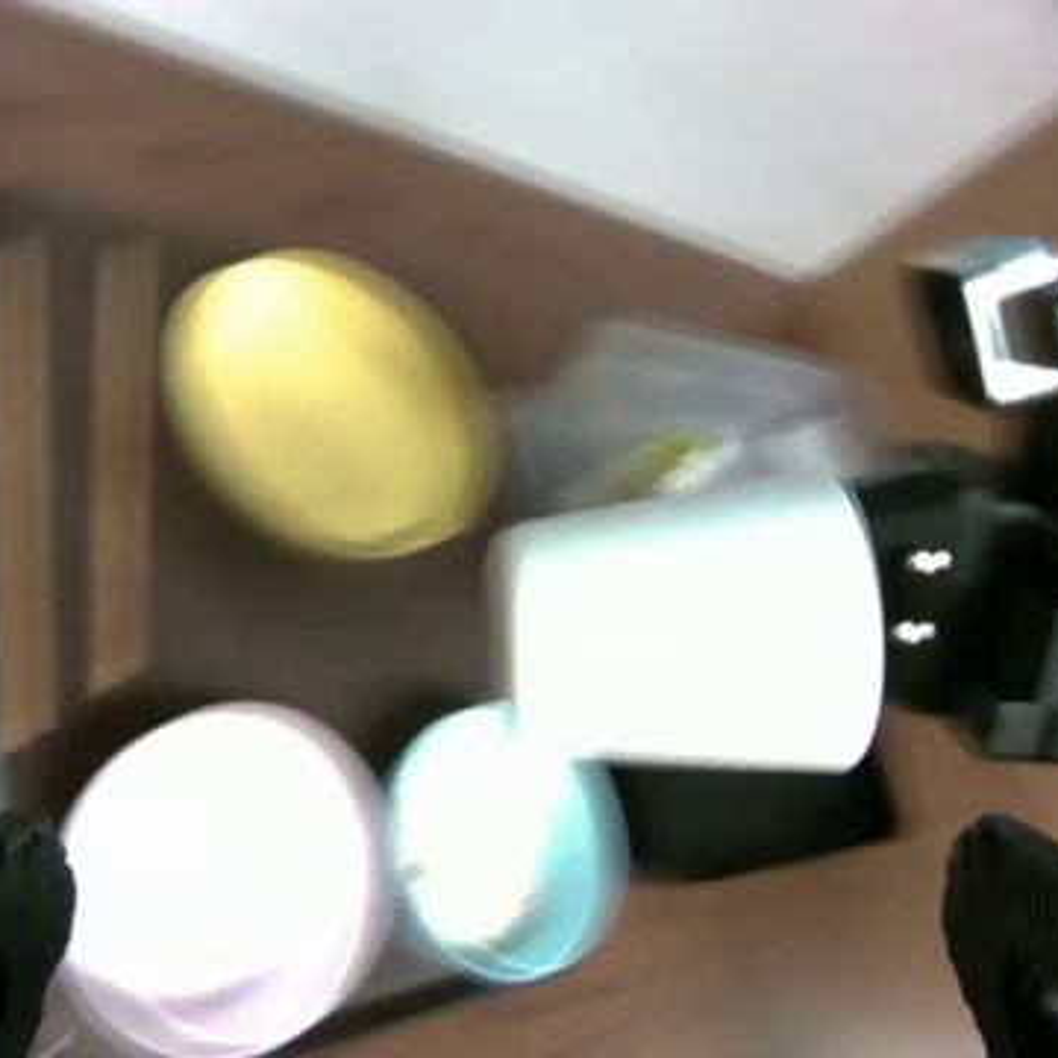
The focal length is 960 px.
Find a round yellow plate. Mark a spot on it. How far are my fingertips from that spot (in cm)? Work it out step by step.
Where the fingertips would meet: pixel (485, 868), depth ≈ 9.5 cm
Round yellow plate: pixel (321, 386), depth ≈ 54.2 cm
Ahead = object depth - fingertip depth = 54.2 - 9.5 = 44.7 cm
Right of the fingertips ≈ -9.7 cm
Down from the fingertips ≈ -11.5 cm
Distance = √(ahead² + right² + down²) = √(44.7² + (-9.7)² + (-11.5)²) = 47.2 cm
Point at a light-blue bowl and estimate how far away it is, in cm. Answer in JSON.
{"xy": [551, 941], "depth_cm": 45.1}
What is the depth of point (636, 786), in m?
0.535
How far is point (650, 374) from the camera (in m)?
0.658
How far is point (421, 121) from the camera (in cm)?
70.3
